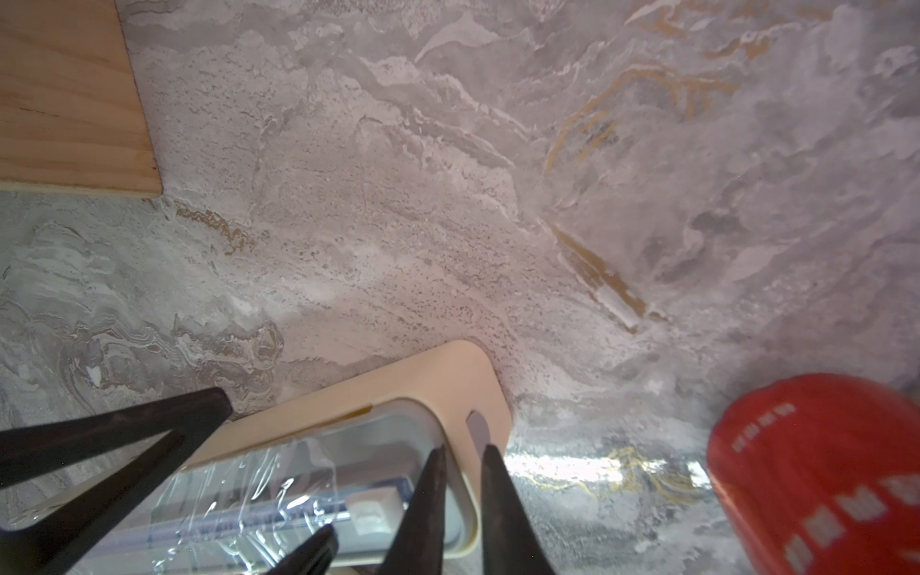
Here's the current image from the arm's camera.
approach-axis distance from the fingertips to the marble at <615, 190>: 67mm
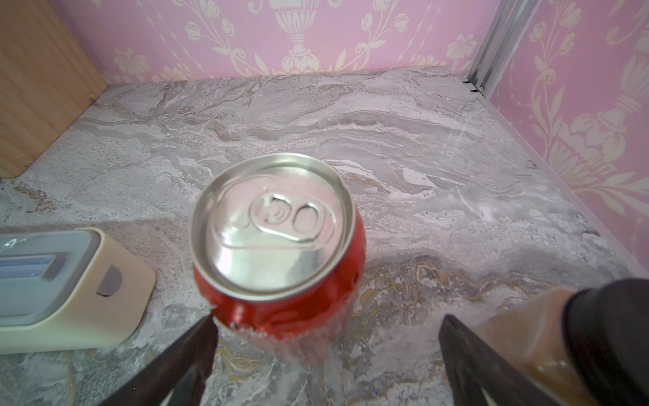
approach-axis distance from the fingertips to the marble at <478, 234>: 105mm
